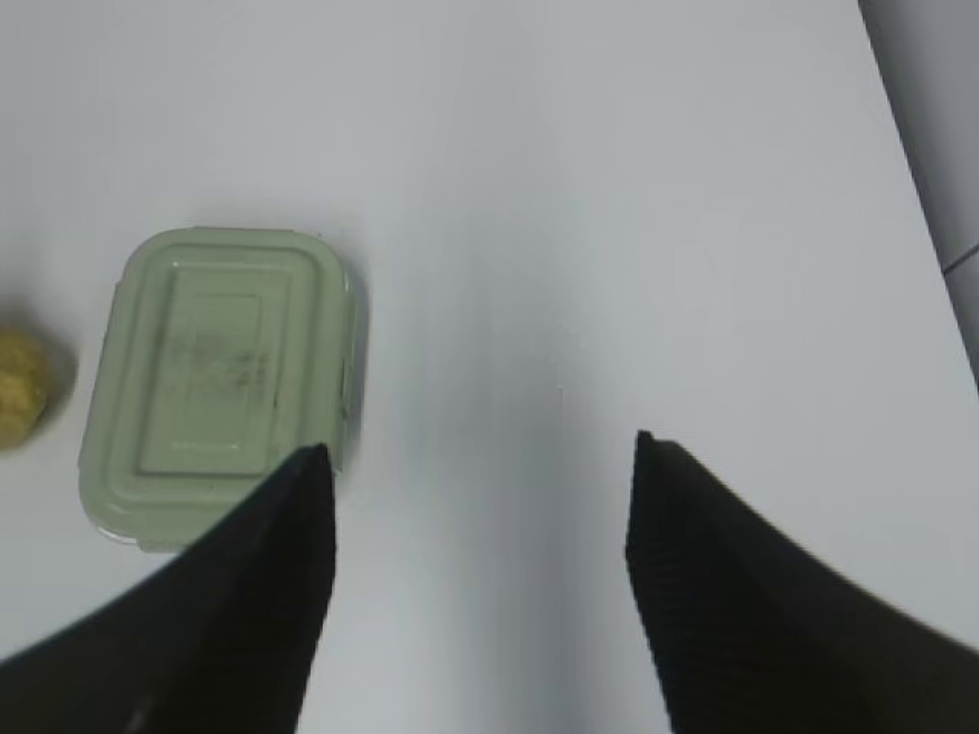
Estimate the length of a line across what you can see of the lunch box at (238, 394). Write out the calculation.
Real span ≈ 11.9 cm
Edges: (98, 365), (360, 420)
Span in the image = sqrt((360 - 98)^2 + (420 - 365)^2) = 268 px
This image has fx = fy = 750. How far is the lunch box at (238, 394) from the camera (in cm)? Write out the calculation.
Distance = focal length * real span / span in the image = 750 * 11.9 / 268 = 33.3 cm
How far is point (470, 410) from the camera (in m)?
0.383
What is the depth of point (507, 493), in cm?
36.9
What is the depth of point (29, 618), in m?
0.334
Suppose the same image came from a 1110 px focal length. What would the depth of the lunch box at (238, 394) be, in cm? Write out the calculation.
Distance = focal length * real span / span in the image = 1110 * 11.9 / 268 = 49.3 cm
